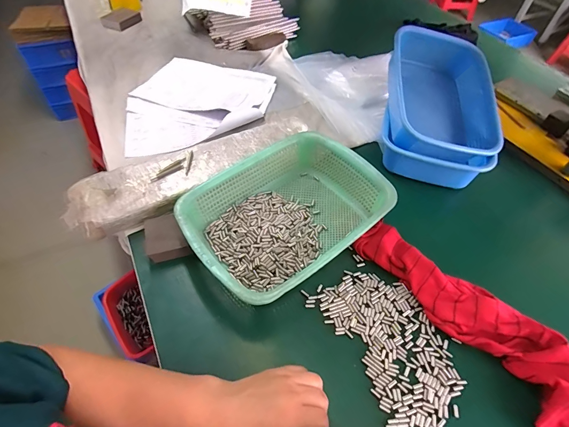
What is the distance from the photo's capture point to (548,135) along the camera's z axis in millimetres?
719

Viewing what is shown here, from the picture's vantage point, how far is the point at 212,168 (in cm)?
57.7

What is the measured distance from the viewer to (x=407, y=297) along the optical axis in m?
0.478

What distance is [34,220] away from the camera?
5.222 feet

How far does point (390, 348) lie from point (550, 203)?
50.4 centimetres

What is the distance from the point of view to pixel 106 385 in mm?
332

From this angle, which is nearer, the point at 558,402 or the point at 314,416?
the point at 314,416

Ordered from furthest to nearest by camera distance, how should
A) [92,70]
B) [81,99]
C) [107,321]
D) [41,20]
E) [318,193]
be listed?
[41,20] > [81,99] > [107,321] > [92,70] > [318,193]

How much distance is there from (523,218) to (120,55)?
1.051 metres

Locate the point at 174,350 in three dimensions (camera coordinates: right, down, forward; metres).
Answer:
(-0.138, 0.171, 0.405)

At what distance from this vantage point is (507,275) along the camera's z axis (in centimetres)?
71.0

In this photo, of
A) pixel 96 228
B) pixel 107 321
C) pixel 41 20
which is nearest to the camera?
pixel 96 228

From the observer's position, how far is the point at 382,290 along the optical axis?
483 millimetres

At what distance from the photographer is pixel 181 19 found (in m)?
0.974

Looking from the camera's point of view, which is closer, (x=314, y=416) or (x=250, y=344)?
(x=314, y=416)

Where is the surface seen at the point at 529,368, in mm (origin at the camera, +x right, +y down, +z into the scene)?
(304, 193, 401)

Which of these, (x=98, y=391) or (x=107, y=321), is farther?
(x=107, y=321)

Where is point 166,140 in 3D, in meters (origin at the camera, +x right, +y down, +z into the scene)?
(-0.245, -0.151, 0.669)

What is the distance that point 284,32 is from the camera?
97.6 centimetres

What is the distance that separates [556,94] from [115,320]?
1423mm

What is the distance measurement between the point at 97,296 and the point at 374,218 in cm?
101.1

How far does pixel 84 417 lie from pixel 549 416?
49.6 cm

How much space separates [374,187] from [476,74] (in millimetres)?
387
